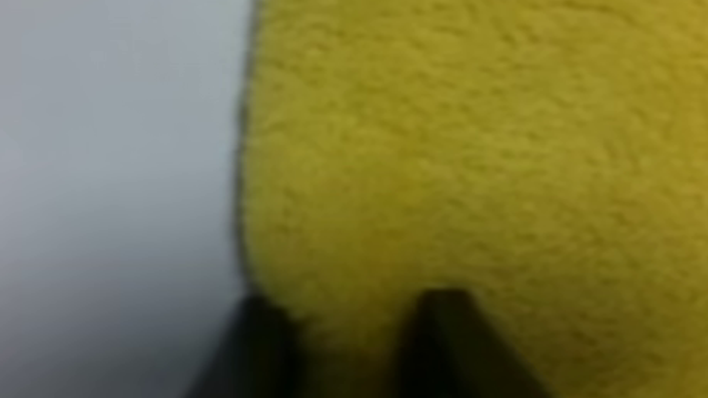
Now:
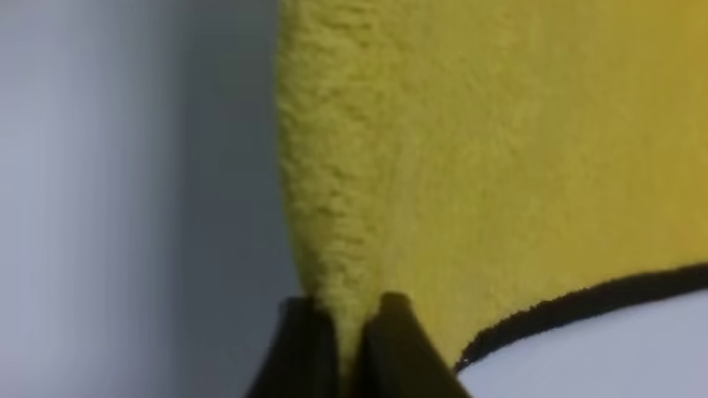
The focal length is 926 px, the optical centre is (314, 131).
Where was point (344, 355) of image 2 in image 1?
on the gripper
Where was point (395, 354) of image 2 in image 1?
on the gripper
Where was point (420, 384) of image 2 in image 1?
on the gripper
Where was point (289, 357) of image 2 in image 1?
on the gripper
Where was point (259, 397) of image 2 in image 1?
on the gripper
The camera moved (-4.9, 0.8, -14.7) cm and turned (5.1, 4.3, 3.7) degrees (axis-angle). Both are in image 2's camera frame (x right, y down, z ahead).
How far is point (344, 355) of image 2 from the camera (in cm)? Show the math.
Same point in image 1: it moves with the camera, so can't triangulate
Depth by eye ≈ 10.6 cm
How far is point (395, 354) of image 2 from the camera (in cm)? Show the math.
Same point in image 1: it moves with the camera, so can't triangulate
Depth by eye ≈ 9.9 cm
